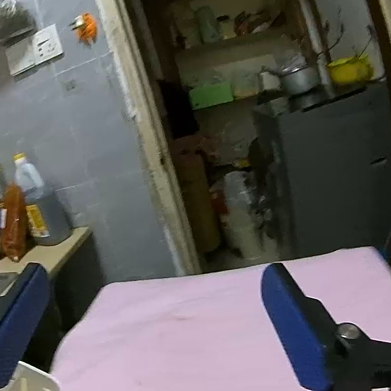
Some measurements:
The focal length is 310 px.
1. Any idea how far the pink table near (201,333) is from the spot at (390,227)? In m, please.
1.150 m
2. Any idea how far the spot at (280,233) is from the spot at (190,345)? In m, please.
1.335 m
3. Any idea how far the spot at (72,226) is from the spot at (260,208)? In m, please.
1.188 m
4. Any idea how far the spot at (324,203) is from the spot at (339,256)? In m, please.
0.715 m
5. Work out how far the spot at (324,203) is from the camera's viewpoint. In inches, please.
43.5 in
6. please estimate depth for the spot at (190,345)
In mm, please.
345 mm
